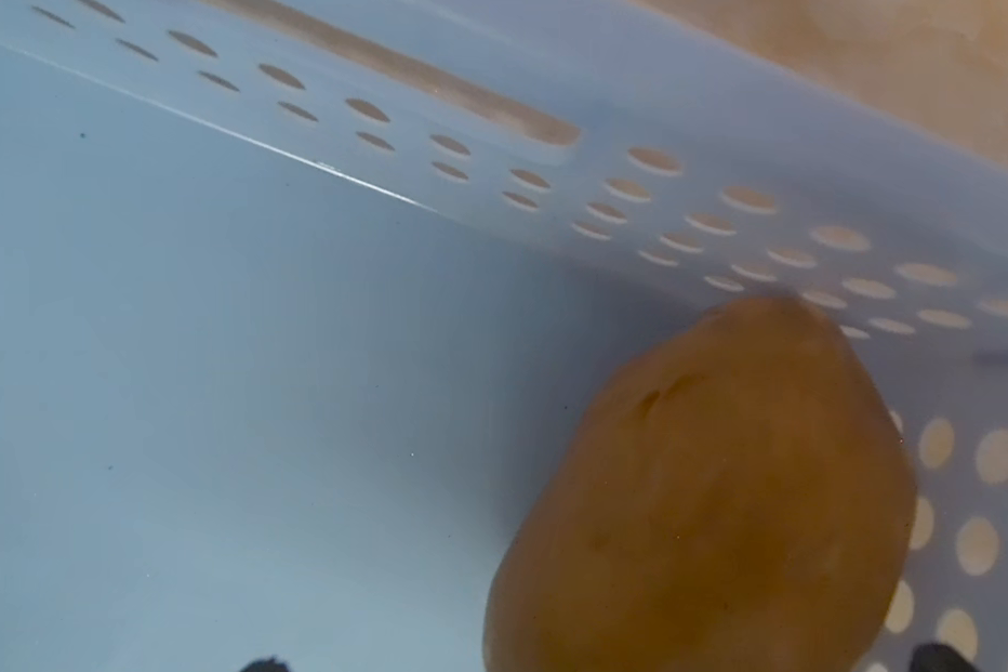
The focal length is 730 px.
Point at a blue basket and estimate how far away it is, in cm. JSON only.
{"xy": [76, 395], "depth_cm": 14.3}
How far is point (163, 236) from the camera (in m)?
0.148
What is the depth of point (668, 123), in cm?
9.1
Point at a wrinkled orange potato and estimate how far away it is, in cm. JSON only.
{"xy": [703, 562], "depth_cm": 11.3}
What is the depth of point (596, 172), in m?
0.112
